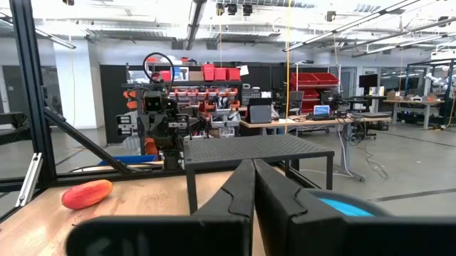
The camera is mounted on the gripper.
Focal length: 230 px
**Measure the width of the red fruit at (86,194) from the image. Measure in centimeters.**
6.2

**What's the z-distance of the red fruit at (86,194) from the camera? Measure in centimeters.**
59.5

